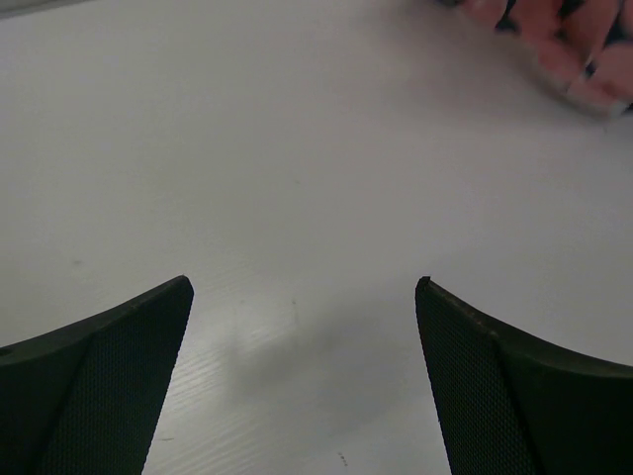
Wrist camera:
Prompt: Which one is less deep in the scene, the bare counter at (298, 148) or point (66, 420)? Use a full sentence.
Response: Between the bare counter at (298, 148) and point (66, 420), the lens is nearest to point (66, 420).

Prompt: Let me know the depth of the shorts at (569, 45). I need it in centimetres. Round it. Use a full sentence.
Response: The shorts at (569, 45) is at a depth of 43 cm.

Prompt: Who is nearer to the camera, point (276, 426) or point (495, 52)? Use a full sentence.
Response: Depth-wise, of point (276, 426) and point (495, 52), the nearer is point (276, 426).

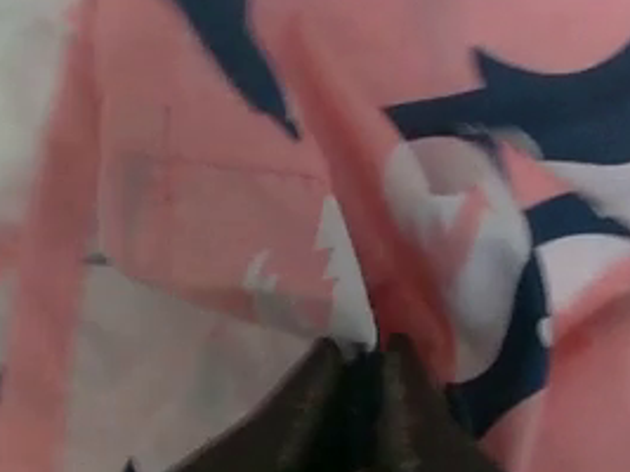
Prompt: Let me know the depth of point (444, 95). I need it in centimetres. Round it. Use a full sentence.
Response: Point (444, 95) is at a depth of 17 cm.

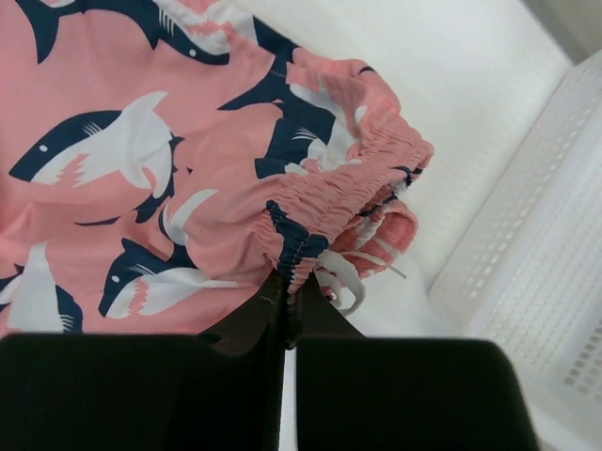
Prompt: Let me know the depth of point (225, 266). I need it in centimetres. Round it. Use a full sentence.
Response: Point (225, 266) is at a depth of 17 cm.

